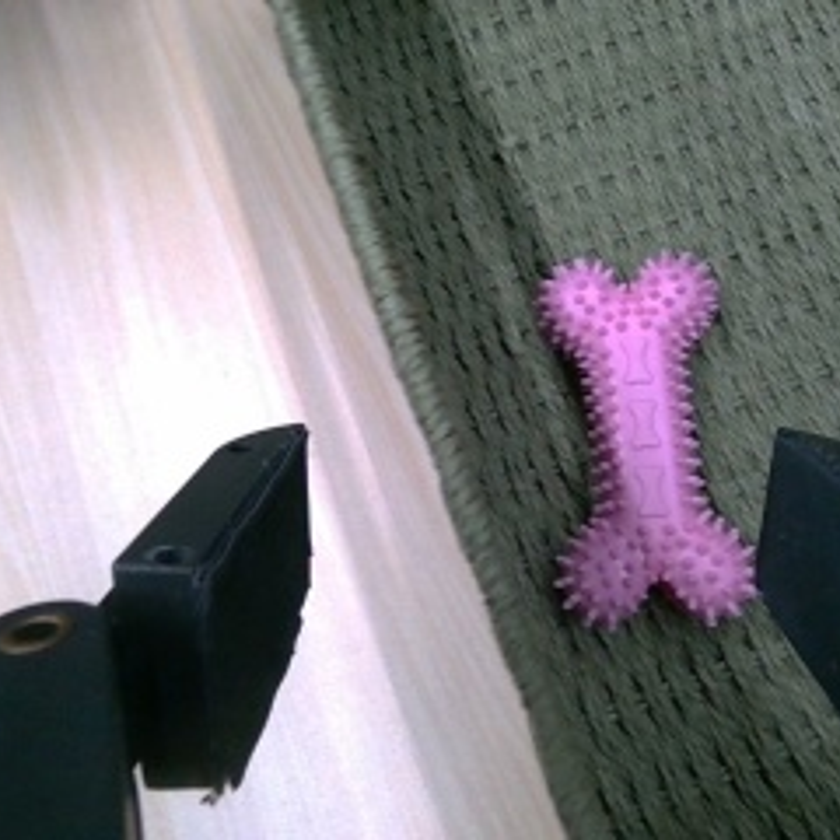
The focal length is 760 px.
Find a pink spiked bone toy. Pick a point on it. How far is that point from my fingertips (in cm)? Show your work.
Where the fingertips would meet: at (521, 464), depth ~ 11.2 cm
Pink spiked bone toy: at (656, 537), depth ~ 22.1 cm
Forward = object depth - fingertip depth = 22.1 - 11.2 = 10.9 cm
Right of the fingertips ~ 4.8 cm
Down from the fingertips ~ 2.8 cm
Distance = sqrt(forward**2 + right**2 + down**2) = sqrt(10.9**2 + 4.8**2 + 2.8**2) = 12.2 cm
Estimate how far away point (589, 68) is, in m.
0.296
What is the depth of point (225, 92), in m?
0.315
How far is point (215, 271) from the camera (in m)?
0.294
